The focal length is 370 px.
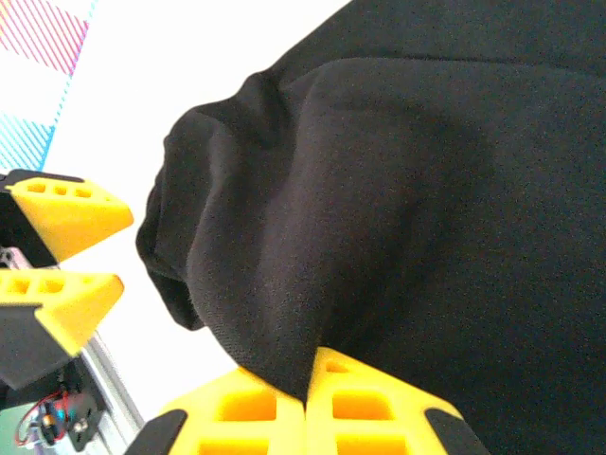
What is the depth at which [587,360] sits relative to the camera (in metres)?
0.146

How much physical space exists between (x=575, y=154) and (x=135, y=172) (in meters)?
0.389

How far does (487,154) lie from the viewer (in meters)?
0.177

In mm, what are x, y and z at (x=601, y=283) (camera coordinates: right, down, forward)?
(121, 22, 147)

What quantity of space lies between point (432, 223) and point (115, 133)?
1.332 ft

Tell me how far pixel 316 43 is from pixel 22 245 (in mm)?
236

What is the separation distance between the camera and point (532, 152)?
0.169 metres

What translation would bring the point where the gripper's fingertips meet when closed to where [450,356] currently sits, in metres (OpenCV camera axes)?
(0.065, 0.021, 0.070)

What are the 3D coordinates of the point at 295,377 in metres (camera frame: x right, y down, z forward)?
(-0.001, 0.029, 0.072)

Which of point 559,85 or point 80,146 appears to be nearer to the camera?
point 559,85

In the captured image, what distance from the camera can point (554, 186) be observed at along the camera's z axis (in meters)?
0.162

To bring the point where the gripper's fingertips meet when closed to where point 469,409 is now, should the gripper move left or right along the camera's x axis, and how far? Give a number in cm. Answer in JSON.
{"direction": "right", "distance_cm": 7.4}

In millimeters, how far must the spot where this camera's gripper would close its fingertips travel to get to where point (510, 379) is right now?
112

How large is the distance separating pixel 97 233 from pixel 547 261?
9.78 inches

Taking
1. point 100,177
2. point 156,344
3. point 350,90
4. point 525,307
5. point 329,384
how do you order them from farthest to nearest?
point 100,177 → point 156,344 → point 350,90 → point 525,307 → point 329,384

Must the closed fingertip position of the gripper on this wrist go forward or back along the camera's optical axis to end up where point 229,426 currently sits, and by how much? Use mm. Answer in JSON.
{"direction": "back", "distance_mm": 33}

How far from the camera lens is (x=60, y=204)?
218mm

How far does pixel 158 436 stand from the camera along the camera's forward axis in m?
0.056

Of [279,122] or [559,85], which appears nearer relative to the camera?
[559,85]

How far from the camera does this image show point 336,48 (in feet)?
0.830

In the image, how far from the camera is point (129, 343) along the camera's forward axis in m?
0.382

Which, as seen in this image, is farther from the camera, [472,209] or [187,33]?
[187,33]

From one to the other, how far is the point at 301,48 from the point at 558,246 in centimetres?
21.0

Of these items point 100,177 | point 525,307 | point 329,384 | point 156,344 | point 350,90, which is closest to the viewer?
point 329,384

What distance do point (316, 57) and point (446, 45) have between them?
90 mm

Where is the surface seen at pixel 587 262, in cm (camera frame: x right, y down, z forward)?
(11.8, 1.4, 15.0)

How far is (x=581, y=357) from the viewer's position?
0.479 ft
